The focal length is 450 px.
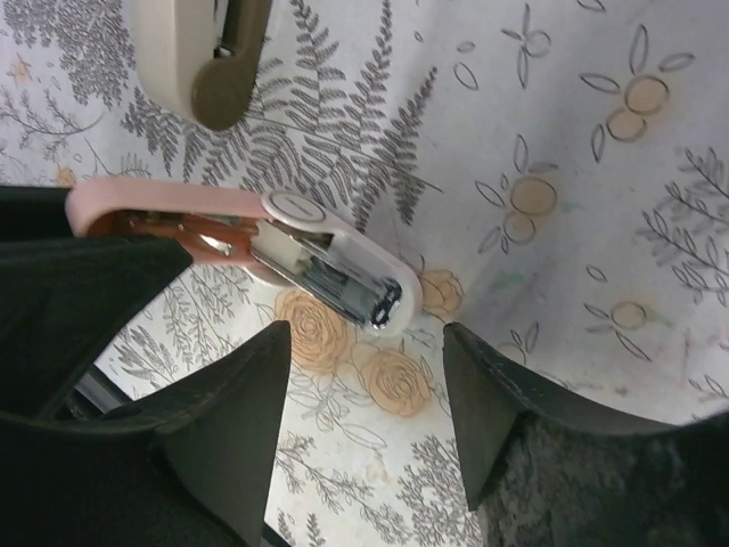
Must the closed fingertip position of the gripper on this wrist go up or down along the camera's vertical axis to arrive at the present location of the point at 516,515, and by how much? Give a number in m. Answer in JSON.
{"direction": "down", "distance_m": 0.022}

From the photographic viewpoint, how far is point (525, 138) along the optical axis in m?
0.128

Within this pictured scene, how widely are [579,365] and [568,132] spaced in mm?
68

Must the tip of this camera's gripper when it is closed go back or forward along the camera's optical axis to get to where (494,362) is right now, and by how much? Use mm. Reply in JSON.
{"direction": "back", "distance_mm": 45}

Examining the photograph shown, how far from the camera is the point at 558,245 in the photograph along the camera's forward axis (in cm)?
13.0

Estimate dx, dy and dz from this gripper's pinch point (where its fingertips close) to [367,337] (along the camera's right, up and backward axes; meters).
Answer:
(0.000, -0.004, -0.020)

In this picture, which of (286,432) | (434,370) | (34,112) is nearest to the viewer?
(434,370)

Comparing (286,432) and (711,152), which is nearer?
(711,152)

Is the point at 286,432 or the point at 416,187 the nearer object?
the point at 416,187

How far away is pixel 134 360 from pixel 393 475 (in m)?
0.162

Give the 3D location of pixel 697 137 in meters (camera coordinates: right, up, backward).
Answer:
(0.081, 0.035, -0.109)

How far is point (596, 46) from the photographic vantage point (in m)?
0.115

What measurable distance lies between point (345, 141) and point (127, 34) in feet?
0.410

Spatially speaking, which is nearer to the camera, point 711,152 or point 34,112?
point 711,152

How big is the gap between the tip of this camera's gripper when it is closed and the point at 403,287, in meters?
0.020

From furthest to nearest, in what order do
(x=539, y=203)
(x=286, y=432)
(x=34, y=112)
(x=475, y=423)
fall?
(x=34, y=112) > (x=286, y=432) > (x=539, y=203) > (x=475, y=423)

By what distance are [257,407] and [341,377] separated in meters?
0.075

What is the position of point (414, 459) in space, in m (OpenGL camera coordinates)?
(0.017, -0.069, -0.170)

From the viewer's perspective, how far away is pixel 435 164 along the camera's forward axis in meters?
0.143

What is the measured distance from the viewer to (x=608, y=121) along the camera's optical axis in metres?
0.117

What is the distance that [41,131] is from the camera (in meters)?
0.247

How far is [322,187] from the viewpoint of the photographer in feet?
0.541

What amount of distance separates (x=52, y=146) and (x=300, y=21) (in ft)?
0.580

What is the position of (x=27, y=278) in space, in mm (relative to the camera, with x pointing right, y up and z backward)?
(-79, 0, -102)

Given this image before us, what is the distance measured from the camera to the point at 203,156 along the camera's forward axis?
191mm

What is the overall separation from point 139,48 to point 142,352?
0.159 meters

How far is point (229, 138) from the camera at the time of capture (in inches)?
7.15
